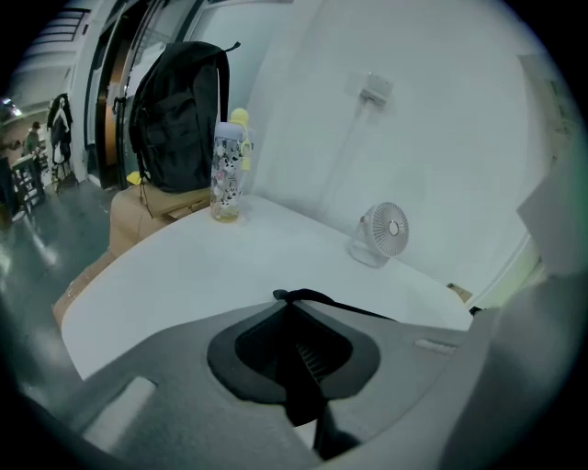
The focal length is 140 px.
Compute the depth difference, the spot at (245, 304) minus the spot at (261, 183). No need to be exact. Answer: around -32 cm
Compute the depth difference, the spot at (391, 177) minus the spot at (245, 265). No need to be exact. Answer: around 18 cm
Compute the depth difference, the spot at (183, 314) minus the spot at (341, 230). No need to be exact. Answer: around -41 cm
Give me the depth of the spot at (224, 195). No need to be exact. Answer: around 28 cm
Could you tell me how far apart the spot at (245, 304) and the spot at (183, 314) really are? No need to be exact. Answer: around 9 cm
